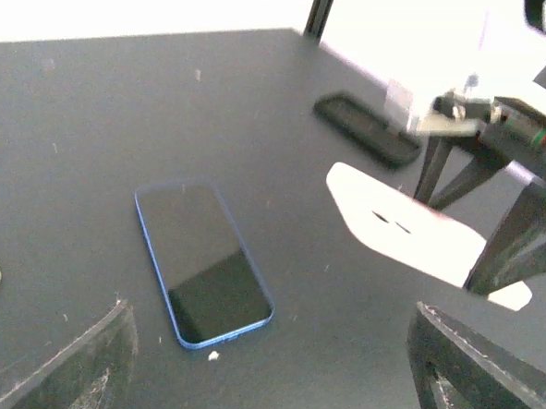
Prompt: Which sits further from the lens, point (17, 183) or point (494, 6)? Tell me briefly.
Response: When point (494, 6) and point (17, 183) are compared by camera distance, the farther is point (494, 6).

Prompt: From the viewpoint of this shot, is point (79, 152) under 30 inches away? Reply YES or NO.
Response: YES

Prompt: how far is point (144, 344) from point (79, 152) in real life
Tell me briefly.
Response: The distance from point (79, 152) to point (144, 344) is 7.9 inches.

Prompt: what is distance of point (353, 149) to the camera
Tell me briefly.
Response: From where the picture was taken, point (353, 149) is about 18.1 inches away.

Prompt: distance point (353, 149) and point (472, 403)
Tell me briefly.
Response: The distance of point (353, 149) from point (472, 403) is about 16.2 inches.

Prompt: If I'm looking through this camera, how far away is point (472, 403)? Tell me briefly.
Response: From the viewpoint of this photo, point (472, 403) is 2.6 inches away.

